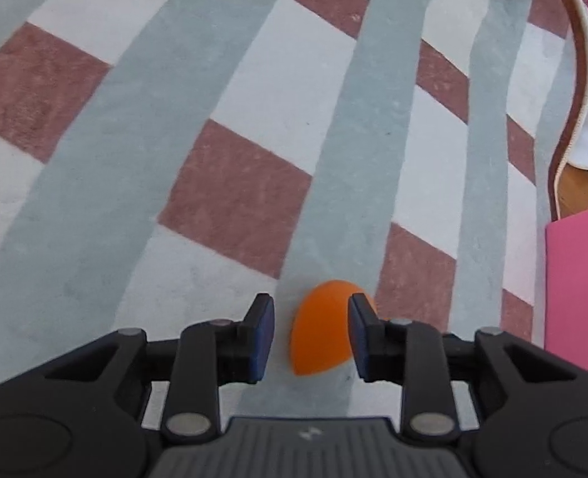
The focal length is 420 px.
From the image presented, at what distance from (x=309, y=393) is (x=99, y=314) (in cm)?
11.5

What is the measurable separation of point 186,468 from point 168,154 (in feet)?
0.589

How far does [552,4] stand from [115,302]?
1.648 ft

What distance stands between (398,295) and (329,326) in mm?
84

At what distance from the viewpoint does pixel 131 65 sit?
8.14 inches

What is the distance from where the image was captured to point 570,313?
1.048ft

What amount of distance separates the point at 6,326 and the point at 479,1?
519mm

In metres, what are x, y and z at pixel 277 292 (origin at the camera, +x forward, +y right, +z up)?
(0.220, -0.009, -0.028)

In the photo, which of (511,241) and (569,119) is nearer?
(511,241)

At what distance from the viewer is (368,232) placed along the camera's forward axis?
26.0 cm

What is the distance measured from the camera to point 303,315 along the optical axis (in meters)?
0.201

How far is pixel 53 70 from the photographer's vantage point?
184mm

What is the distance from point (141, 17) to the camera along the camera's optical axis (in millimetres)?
216

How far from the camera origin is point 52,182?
174 millimetres

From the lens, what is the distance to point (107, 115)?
195 mm

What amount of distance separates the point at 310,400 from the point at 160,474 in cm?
17.3

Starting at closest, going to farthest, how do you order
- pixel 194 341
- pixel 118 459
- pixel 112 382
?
pixel 118 459, pixel 112 382, pixel 194 341

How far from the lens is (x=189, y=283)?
19.8 cm

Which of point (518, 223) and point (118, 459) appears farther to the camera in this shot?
point (518, 223)

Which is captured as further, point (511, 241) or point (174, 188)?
point (511, 241)

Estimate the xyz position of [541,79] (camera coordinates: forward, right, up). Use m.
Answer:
(0.402, 0.293, 0.184)

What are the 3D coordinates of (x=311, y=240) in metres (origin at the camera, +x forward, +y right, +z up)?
(0.238, 0.010, -0.001)

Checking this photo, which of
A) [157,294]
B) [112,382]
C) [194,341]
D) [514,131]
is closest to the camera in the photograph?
[112,382]
